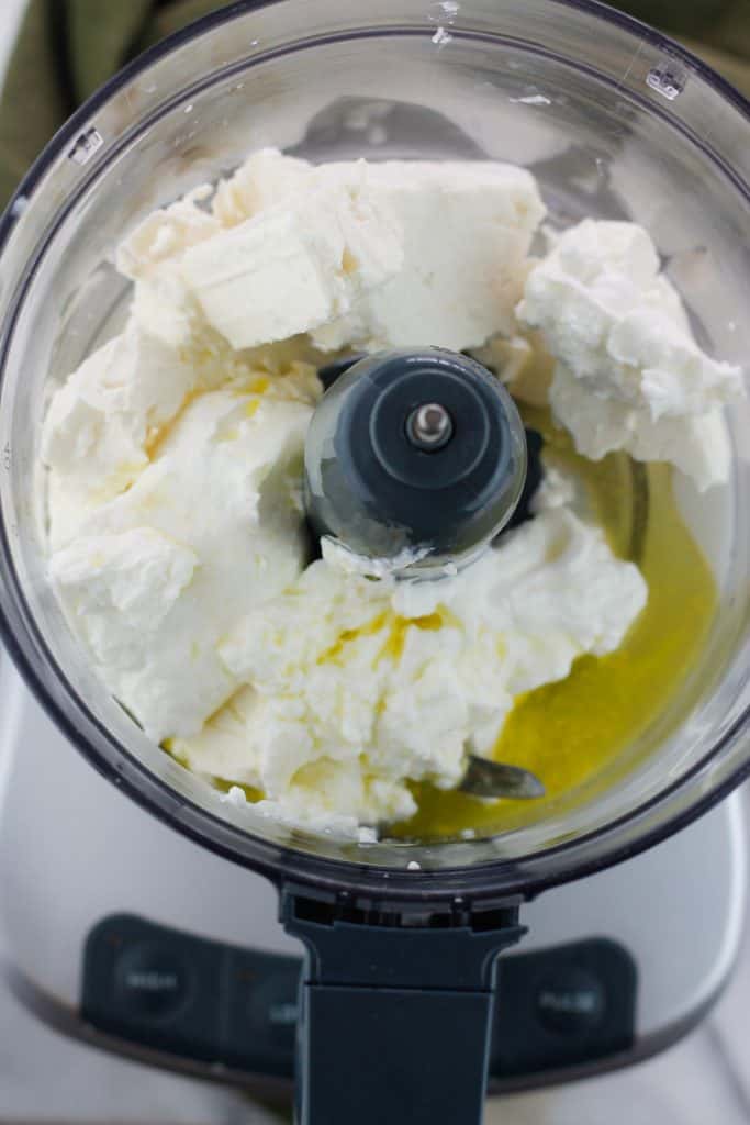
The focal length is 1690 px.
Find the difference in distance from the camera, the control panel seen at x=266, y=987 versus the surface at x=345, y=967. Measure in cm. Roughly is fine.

12 cm.

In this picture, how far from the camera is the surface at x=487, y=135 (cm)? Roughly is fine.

47 cm.

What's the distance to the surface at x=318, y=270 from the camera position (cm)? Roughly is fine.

39 cm.

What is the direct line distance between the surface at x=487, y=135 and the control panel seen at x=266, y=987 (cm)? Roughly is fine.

26 cm.

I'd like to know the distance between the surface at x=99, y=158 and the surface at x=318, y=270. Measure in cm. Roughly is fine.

7 cm.

